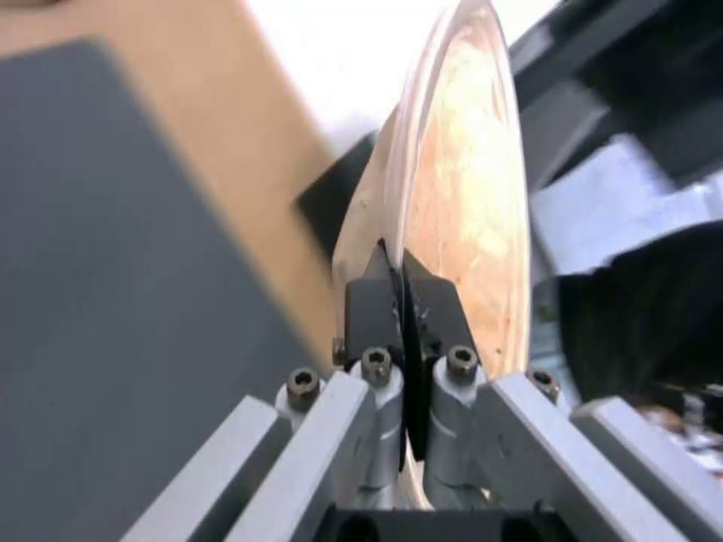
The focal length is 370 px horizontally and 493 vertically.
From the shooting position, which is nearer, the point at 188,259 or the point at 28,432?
the point at 28,432

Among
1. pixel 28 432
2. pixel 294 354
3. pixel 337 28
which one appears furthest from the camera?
pixel 337 28

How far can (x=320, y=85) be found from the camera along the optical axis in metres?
0.570

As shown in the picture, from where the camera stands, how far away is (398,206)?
0.138 m

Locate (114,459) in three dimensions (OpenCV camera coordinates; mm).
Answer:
(-176, 99, 259)

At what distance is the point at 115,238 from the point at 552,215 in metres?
2.627

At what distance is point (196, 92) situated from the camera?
44.3 centimetres

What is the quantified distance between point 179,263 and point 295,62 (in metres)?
0.328

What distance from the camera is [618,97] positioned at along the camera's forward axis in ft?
1.819

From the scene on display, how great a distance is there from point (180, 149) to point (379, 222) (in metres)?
0.327

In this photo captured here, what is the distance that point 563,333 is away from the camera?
107.9cm

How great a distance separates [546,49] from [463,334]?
64.0cm

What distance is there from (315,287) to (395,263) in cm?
37.8

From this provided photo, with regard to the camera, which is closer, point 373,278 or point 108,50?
point 373,278

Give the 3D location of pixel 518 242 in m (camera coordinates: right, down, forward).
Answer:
(0.094, -0.014, 0.219)

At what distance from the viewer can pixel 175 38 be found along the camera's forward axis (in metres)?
0.445

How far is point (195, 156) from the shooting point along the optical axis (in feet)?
1.342

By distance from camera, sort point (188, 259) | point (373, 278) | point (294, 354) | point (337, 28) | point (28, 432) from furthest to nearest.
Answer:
1. point (337, 28)
2. point (294, 354)
3. point (188, 259)
4. point (28, 432)
5. point (373, 278)

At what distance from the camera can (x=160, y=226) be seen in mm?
346

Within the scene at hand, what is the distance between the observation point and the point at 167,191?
0.365m

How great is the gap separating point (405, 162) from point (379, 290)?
0.129 feet

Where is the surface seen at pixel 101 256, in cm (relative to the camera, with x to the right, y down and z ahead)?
(-21.1, -1.1, 29.5)
